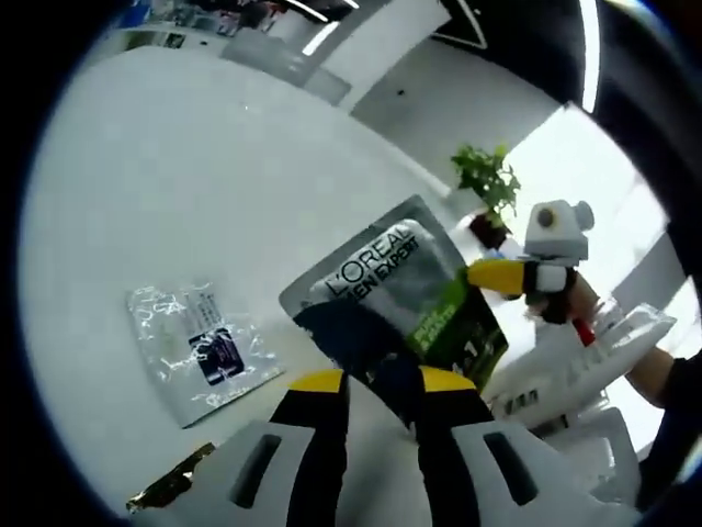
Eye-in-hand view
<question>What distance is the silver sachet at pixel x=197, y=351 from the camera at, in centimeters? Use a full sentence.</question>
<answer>The camera sees the silver sachet at pixel x=197, y=351 at a depth of 7.5 centimeters.</answer>
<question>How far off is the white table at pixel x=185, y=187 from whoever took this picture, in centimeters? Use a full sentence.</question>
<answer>The camera sees the white table at pixel x=185, y=187 at a depth of 11.7 centimeters.</answer>
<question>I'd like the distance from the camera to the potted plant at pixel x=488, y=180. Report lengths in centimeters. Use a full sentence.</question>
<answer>Measured from the camera, the potted plant at pixel x=488, y=180 is 79.0 centimeters away.</answer>
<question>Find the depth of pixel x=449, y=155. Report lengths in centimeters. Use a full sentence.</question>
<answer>The camera sees pixel x=449, y=155 at a depth of 219.5 centimeters.</answer>
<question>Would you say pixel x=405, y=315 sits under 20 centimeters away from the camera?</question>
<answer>yes</answer>
